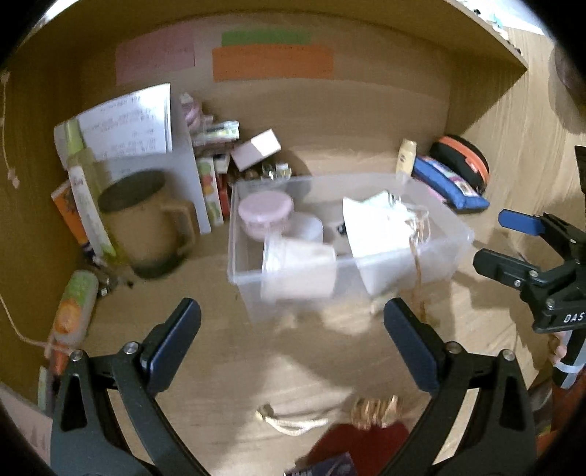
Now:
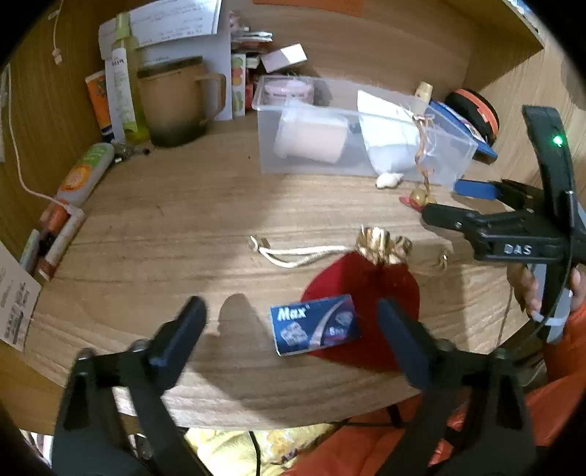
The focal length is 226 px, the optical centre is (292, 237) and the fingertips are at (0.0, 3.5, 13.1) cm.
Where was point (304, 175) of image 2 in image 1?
[296, 316]
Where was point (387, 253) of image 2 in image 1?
[379, 416]
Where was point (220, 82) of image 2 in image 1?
[188, 213]
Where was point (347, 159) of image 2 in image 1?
[339, 286]
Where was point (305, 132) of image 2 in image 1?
[291, 282]
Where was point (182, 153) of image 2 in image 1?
[166, 289]
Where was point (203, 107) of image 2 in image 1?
[177, 234]
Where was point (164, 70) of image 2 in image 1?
[127, 202]
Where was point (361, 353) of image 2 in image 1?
out of view
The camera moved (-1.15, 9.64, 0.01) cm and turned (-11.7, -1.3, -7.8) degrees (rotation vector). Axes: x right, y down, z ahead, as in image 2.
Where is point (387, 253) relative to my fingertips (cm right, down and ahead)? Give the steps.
Same point in image 1: (379, 416)
Lens distortion: too large to triangulate
Depth ≈ 13.1 cm
Right of the camera ≈ 5.9 cm
Down from the camera ≈ 1.0 cm
Offset = (right, down, depth) - fingertips = (5.9, 1.0, 13.1) - (0.0, 3.5, 13.1) = (5.9, -2.5, 0.0) cm
If I closed now, would that point be between the fingertips? no
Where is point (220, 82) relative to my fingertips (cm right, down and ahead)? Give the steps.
Same point in image 1: (188, 213)
Lens distortion: too large to triangulate
Depth ≈ 20.6 cm
Right of the camera ≈ -8.3 cm
Down from the camera ≈ -17.8 cm
Offset = (right, down, depth) - fingertips = (-8.3, -17.8, 20.6) - (0.0, 3.5, 13.1) = (-8.3, -21.3, 7.5) cm
If I closed now, would that point be between the fingertips? no
